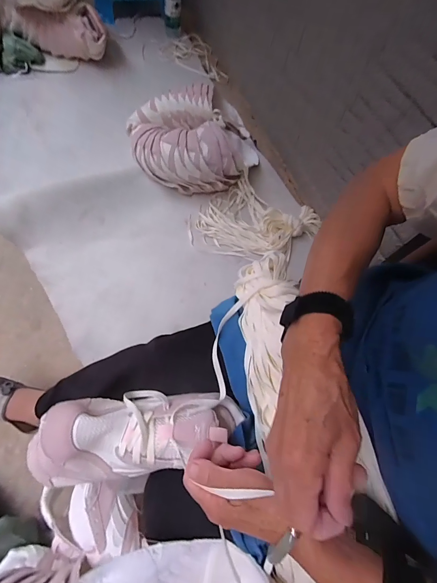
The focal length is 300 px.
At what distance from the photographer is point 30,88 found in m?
1.103

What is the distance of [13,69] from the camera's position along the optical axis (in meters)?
1.115

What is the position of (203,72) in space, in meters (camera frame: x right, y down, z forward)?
(-0.059, -0.866, 1.199)

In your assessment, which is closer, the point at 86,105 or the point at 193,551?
the point at 193,551

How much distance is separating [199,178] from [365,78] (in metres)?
0.436

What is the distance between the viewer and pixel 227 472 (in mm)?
285

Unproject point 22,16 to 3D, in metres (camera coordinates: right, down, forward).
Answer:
(-0.684, -0.958, 1.056)

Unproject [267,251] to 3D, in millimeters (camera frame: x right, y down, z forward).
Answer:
(143, -116, 879)

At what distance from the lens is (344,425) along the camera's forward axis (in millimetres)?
210

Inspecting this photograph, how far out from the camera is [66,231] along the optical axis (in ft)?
2.788

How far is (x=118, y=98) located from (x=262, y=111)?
1.816ft

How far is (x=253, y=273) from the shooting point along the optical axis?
435 millimetres

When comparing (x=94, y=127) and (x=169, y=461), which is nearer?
(x=169, y=461)

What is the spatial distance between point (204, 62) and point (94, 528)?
4.877 feet

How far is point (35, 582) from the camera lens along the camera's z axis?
0.428 meters

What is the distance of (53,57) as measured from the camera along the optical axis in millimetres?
1162

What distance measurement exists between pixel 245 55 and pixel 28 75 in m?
0.813

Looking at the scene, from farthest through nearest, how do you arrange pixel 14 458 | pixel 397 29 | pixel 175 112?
1. pixel 175 112
2. pixel 14 458
3. pixel 397 29

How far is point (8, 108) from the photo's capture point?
104.5 cm

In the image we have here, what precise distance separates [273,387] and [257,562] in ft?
0.596

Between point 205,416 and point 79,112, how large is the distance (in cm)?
117.1

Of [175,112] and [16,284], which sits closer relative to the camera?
[16,284]

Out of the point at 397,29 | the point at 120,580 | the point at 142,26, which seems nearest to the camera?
the point at 120,580
